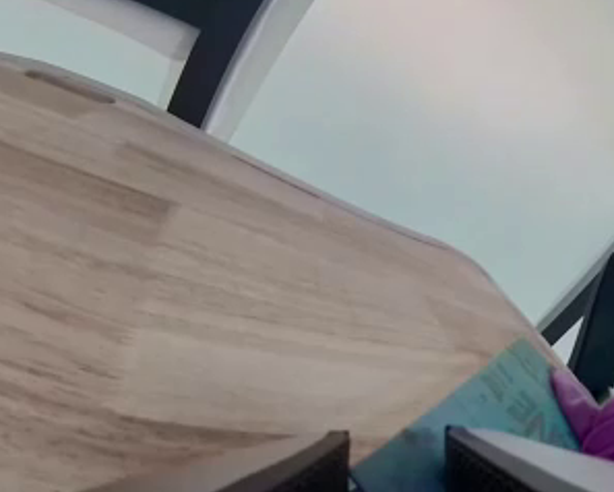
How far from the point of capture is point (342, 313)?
0.677 ft

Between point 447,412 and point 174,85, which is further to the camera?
point 174,85

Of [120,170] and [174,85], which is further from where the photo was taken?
[174,85]

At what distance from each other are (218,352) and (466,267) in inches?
18.11

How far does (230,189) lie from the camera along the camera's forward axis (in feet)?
0.930

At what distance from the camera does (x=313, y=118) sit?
0.736 meters

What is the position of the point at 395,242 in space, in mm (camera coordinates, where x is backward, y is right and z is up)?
(-387, 112, 5)

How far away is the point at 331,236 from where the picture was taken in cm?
30.4

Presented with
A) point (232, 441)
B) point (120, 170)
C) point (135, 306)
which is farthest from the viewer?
point (120, 170)

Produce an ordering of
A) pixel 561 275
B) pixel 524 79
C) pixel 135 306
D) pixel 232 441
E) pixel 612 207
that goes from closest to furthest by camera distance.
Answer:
pixel 232 441 < pixel 135 306 < pixel 524 79 < pixel 612 207 < pixel 561 275

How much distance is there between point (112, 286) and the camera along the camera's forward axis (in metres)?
0.140

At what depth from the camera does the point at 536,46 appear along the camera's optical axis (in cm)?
61.3

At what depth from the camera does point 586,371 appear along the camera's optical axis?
52.0 cm

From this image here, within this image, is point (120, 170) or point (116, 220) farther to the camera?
point (120, 170)

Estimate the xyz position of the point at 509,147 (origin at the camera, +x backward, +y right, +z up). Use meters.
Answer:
(-0.763, 0.567, 0.304)

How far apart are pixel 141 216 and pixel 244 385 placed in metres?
0.126

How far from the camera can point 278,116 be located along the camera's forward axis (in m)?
0.734

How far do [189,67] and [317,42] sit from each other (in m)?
0.276

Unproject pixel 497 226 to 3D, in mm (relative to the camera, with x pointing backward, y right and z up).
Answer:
(-900, 618, 78)

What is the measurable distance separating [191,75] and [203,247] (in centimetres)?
52.7

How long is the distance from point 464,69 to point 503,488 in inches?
33.87

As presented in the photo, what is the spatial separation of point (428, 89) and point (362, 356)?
738 millimetres

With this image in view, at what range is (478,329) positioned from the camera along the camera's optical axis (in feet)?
0.944
